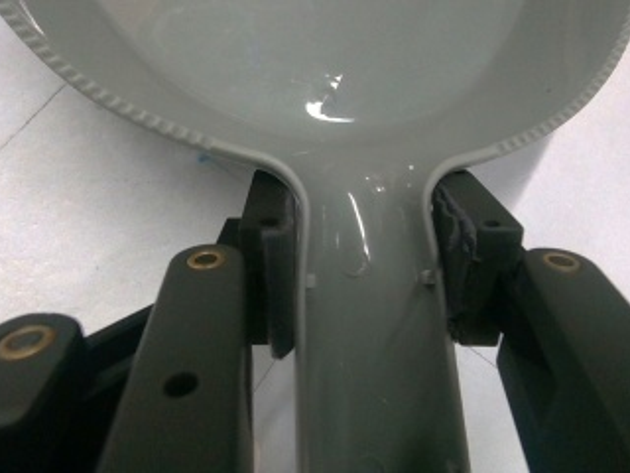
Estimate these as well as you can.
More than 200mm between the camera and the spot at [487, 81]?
No.
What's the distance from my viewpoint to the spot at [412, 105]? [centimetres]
11.7cm.
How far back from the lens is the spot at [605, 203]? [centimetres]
13.6cm.
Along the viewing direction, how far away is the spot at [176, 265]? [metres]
0.075m.
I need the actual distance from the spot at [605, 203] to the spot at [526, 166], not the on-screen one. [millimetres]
30mm.
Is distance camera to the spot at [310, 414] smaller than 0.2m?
Yes.
